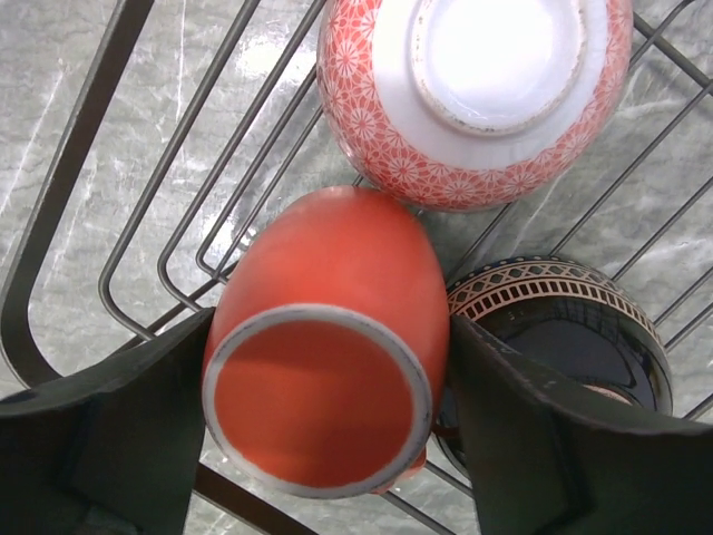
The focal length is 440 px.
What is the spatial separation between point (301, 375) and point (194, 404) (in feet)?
0.113

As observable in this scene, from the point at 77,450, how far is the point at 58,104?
21.2 cm

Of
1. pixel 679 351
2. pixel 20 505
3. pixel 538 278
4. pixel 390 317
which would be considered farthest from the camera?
pixel 679 351

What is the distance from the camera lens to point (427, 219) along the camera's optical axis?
8.58 inches

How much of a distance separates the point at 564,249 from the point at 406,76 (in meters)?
0.136

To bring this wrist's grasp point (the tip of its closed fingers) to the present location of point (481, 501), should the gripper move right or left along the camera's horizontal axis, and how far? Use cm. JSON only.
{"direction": "right", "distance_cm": 3.7}

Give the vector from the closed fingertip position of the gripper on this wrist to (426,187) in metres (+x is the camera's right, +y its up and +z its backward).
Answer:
(0.031, 0.047, -0.004)

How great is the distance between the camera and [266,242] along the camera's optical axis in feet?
0.414

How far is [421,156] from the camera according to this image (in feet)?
0.468

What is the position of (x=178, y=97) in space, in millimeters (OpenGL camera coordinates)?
(-85, 84, -210)

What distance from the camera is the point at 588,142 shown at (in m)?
0.147

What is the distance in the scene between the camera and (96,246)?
9.37 inches

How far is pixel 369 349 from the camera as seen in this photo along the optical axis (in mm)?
101

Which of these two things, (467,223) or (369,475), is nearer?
(369,475)

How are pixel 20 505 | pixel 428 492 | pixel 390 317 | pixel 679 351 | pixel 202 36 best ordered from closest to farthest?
pixel 20 505, pixel 390 317, pixel 202 36, pixel 679 351, pixel 428 492

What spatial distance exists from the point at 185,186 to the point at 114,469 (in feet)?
0.560

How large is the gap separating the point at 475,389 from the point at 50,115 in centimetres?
23.9

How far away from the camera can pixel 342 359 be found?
0.102 m

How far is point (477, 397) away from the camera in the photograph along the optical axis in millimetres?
109

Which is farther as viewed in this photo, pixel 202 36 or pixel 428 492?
pixel 428 492

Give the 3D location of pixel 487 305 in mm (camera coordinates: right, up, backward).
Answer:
(52, -14, -172)

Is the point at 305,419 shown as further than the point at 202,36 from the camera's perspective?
No

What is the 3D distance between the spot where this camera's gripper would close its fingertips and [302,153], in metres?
0.101

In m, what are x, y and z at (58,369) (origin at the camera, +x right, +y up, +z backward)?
(-0.182, -0.061, -0.265)

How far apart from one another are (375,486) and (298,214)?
81 mm

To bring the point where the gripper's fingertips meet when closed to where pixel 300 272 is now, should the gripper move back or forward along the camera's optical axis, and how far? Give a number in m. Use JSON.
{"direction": "back", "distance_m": 0.042}

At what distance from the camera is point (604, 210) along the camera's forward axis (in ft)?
0.690
